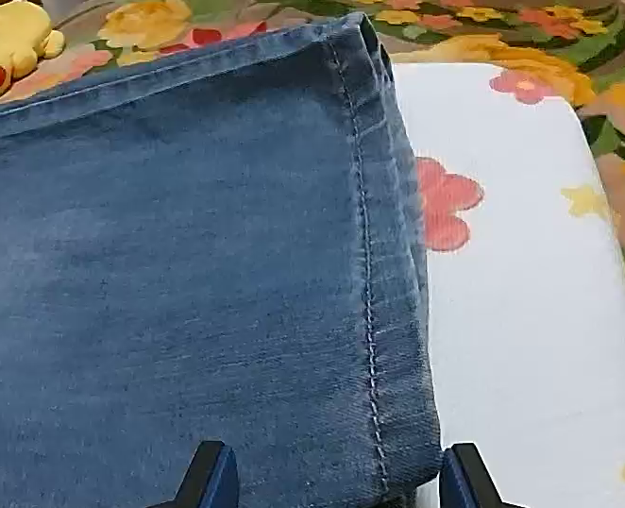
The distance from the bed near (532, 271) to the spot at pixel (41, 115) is 23.0 cm.
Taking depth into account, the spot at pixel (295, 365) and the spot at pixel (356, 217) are 5.5 cm apart.
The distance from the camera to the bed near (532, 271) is 17.5 cm.
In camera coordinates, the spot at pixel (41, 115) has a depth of 25.9 cm.
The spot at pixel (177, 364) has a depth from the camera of 15.5 cm.
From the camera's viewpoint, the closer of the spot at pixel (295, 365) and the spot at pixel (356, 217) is the spot at pixel (295, 365).
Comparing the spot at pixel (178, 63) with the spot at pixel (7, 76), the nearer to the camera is the spot at pixel (178, 63).
